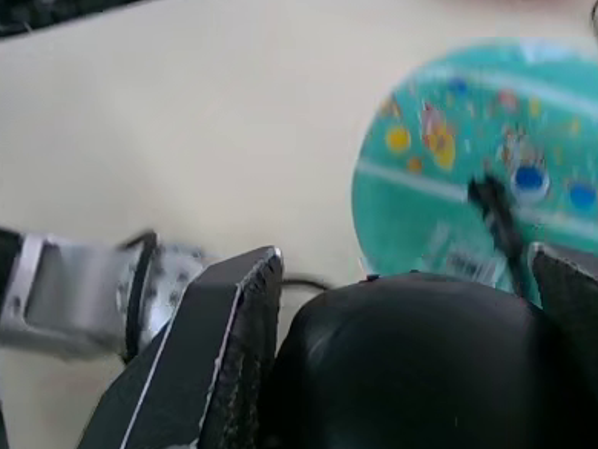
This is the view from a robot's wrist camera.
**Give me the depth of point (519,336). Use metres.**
Approx. 0.077 metres.

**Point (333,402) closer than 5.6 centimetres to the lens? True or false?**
False.

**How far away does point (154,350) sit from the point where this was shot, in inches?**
Approx. 2.8 inches.

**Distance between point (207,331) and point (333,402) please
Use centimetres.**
Approx. 1.7 centimetres.

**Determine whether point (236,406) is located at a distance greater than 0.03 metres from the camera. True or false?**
True.

